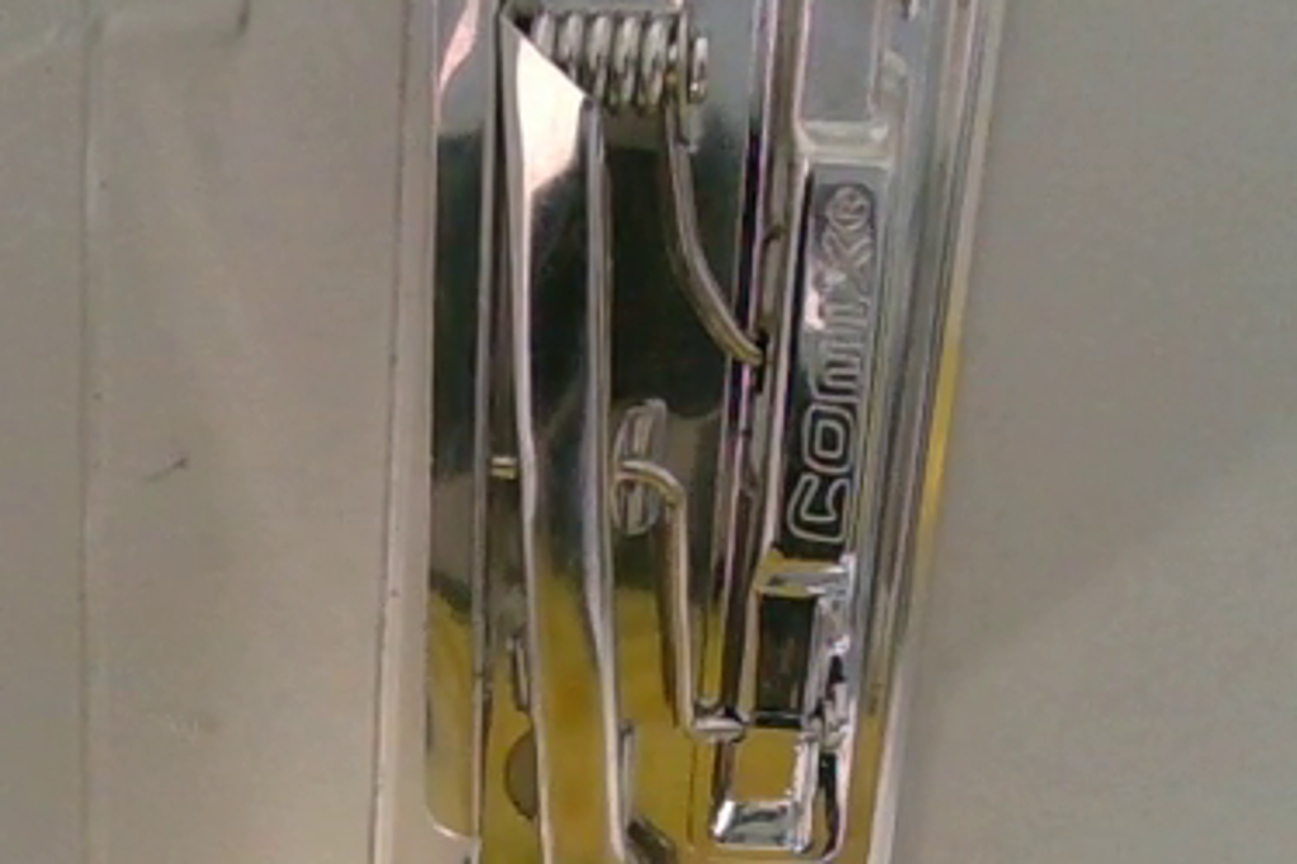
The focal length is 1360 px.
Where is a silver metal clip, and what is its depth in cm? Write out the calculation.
Pixel: (695, 275)
Opposite edges: (428, 355), (949, 402)
Size in the image = √((949 − 428)² + (402 − 355)²) = 523 px
Actual size ≈ 3.4 cm
Distance from the camera = focal length × actual size / size in the image = 1360 × 3.4 / 523 = 8.8 cm
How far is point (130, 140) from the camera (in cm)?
8.3
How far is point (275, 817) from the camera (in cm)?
9.2
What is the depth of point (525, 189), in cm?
8.4
